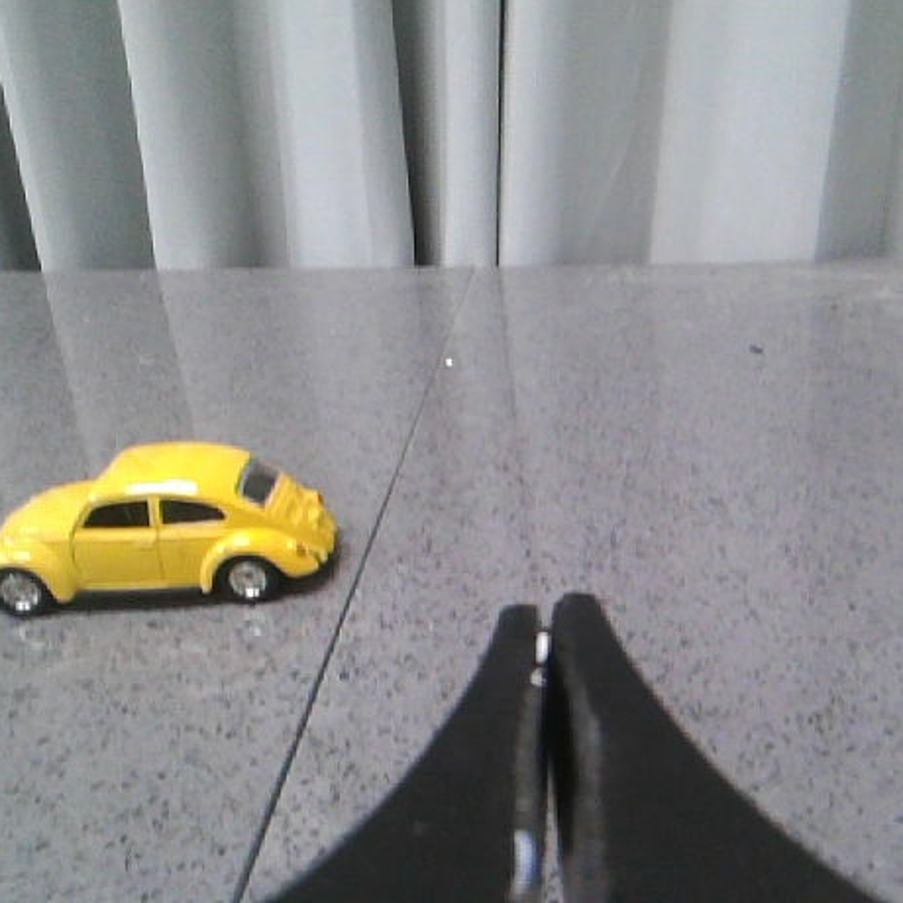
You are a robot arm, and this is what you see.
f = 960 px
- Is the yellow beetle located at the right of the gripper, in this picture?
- No.
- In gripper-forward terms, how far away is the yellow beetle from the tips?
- 166 millimeters.
